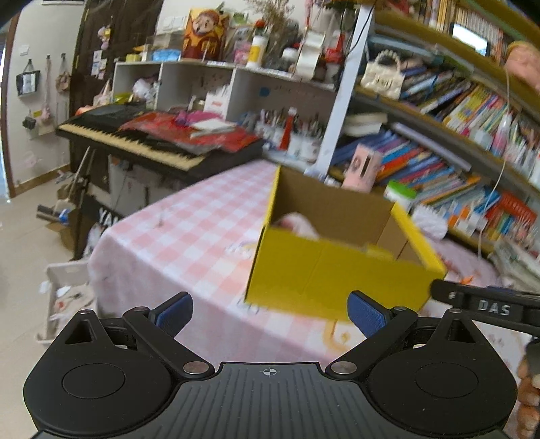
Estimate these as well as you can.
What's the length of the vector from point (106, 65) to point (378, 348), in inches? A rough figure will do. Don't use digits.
eighty-five inches
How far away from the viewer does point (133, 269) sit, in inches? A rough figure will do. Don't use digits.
fourteen inches
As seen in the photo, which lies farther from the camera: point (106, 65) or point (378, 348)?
point (106, 65)
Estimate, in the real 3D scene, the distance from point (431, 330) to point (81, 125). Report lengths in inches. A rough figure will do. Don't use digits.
forty-nine inches
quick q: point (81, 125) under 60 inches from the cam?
yes
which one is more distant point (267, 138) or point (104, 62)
point (104, 62)
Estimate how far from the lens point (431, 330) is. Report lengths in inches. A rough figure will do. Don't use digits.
three inches
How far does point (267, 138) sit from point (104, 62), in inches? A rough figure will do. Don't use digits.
sixty-one inches
